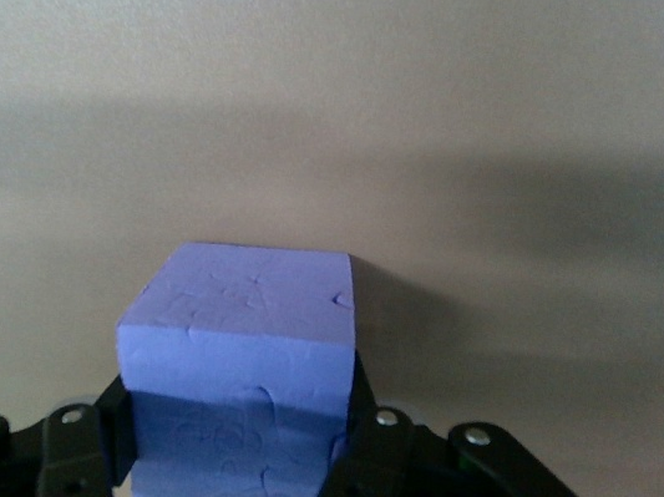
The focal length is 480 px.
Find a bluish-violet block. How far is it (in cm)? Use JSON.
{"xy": [237, 340], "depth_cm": 11.6}
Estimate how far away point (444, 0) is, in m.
0.139
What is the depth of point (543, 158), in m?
0.146
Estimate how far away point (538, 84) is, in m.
0.141
